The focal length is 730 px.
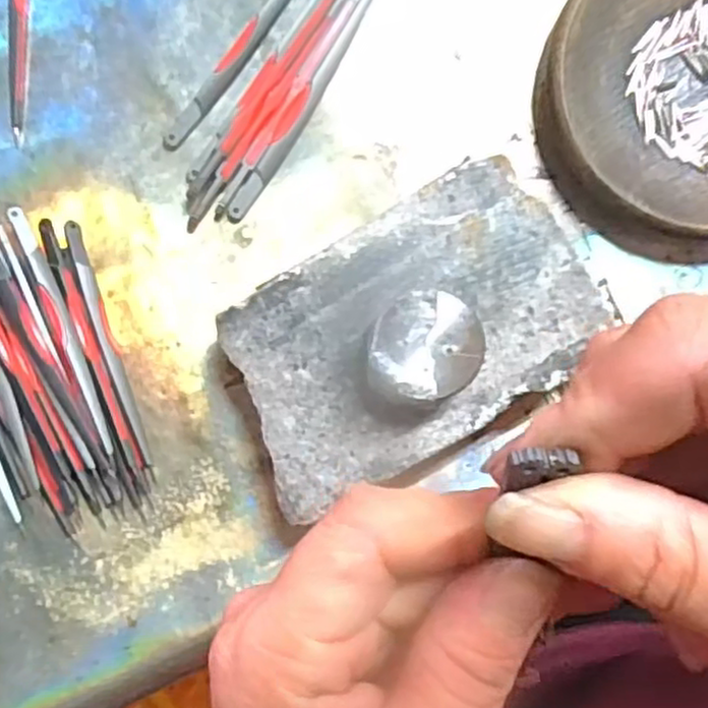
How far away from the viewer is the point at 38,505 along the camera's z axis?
280 mm

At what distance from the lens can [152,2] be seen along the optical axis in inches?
11.45

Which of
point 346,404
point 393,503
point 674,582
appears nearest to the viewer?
point 674,582

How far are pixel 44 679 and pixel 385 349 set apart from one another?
201mm

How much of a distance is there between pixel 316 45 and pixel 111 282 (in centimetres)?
12.2

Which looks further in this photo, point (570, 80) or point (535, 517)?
point (570, 80)

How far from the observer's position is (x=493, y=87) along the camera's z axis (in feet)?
0.961

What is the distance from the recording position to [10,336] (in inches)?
10.72

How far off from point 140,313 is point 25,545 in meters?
0.108

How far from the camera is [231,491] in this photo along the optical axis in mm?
287

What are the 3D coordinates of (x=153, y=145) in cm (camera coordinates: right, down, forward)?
(-8.1, -8.3, 28.9)

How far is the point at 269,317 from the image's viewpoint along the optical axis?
0.821ft

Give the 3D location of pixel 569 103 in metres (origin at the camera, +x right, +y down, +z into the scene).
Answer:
(0.075, -0.089, 0.278)

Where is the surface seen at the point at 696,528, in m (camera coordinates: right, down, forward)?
(0.056, 0.029, 0.128)

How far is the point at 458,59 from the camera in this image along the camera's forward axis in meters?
0.293

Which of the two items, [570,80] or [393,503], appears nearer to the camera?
[393,503]

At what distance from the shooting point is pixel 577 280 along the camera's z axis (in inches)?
9.86

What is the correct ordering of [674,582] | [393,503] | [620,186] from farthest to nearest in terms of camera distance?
[620,186], [393,503], [674,582]

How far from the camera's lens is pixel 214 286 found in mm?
290

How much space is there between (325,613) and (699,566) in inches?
2.67

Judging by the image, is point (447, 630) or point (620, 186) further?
point (620, 186)

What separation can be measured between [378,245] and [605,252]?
9.5 cm

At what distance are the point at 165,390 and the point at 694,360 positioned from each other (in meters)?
0.210
